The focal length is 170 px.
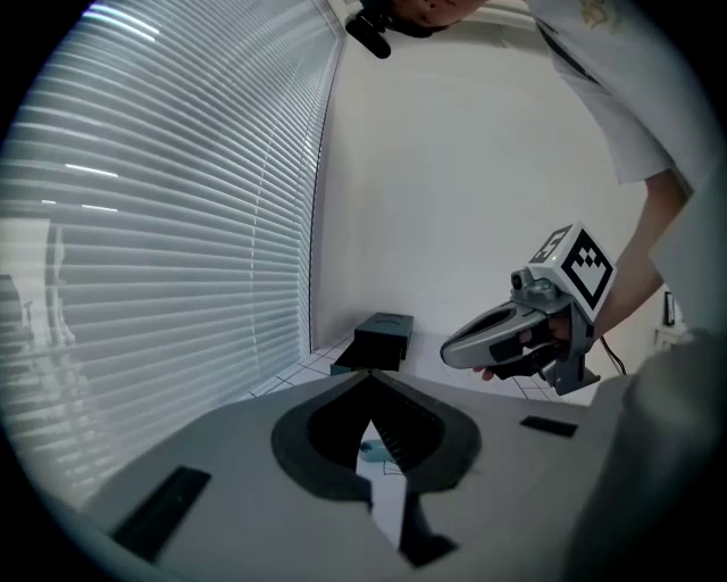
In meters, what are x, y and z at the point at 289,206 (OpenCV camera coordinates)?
(-0.192, -0.211, 0.385)

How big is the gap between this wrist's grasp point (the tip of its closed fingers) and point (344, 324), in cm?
53.3

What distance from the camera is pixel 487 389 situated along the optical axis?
30.9cm

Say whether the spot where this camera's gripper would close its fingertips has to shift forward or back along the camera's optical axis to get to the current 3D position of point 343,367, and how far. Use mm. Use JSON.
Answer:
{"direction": "forward", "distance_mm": 192}

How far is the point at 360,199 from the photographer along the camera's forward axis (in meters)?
0.679

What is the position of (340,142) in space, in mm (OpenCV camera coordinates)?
(-93, -546, 516)

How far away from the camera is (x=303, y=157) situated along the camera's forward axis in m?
0.399

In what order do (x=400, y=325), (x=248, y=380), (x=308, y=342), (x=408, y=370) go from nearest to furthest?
(x=248, y=380) < (x=408, y=370) < (x=308, y=342) < (x=400, y=325)

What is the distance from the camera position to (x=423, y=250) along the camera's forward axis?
2.031 ft

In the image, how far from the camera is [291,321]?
1.407ft

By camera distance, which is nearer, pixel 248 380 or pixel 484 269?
pixel 248 380

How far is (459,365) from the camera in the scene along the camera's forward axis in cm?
14.1

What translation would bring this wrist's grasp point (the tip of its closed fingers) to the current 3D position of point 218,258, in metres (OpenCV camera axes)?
(-0.262, -0.108, 0.131)

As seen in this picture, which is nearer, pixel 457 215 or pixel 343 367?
pixel 343 367

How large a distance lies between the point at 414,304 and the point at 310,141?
0.652 metres

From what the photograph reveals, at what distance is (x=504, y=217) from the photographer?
0.523 m

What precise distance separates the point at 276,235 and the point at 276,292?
0.133m

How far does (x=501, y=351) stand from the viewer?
0.116m

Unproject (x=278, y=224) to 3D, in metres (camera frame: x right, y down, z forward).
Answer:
(-0.203, -0.154, 0.363)

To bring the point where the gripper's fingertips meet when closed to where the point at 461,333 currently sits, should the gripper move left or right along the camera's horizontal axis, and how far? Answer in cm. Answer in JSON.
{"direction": "right", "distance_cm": 10.4}

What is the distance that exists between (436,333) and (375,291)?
0.289 m

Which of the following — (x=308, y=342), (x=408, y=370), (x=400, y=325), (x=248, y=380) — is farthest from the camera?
(x=400, y=325)

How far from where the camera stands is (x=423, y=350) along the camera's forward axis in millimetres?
492

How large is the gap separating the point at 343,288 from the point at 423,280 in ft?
0.975

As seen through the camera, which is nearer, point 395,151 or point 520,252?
point 520,252

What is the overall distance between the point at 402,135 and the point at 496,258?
672 mm

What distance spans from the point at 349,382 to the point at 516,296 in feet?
0.637
